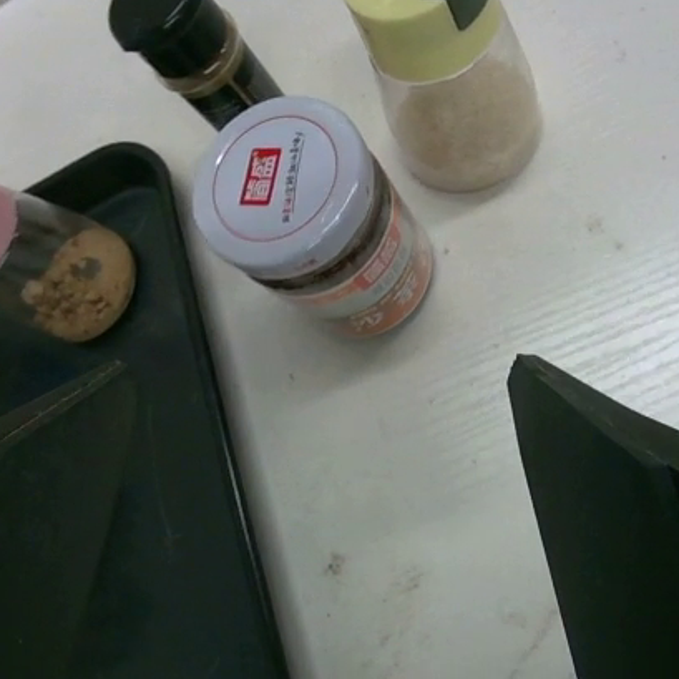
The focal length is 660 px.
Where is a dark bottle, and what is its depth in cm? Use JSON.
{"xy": [165, 19], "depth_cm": 24.0}
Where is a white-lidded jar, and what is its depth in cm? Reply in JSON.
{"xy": [297, 205], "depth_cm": 20.4}
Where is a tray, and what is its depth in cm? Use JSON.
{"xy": [180, 600], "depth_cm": 27.7}
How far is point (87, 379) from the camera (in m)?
0.127
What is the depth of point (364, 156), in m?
0.202
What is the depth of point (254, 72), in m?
0.284
